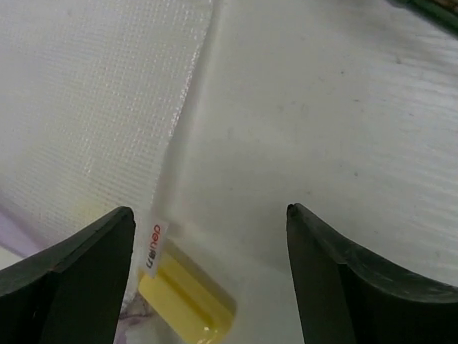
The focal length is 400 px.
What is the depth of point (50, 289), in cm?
7.8
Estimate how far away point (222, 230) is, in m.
0.182
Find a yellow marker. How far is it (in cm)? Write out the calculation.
Pixel: (196, 313)
Edge pixels: (157, 273), (222, 338)
Size in the image = √((222 - 157)² + (338 - 273)²) = 92 px
True size ≈ 4.1 cm
Distance from the camera = focal length · true size / size in the image = 400 · 4.1 / 92 = 17.8 cm
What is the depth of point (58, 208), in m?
0.224
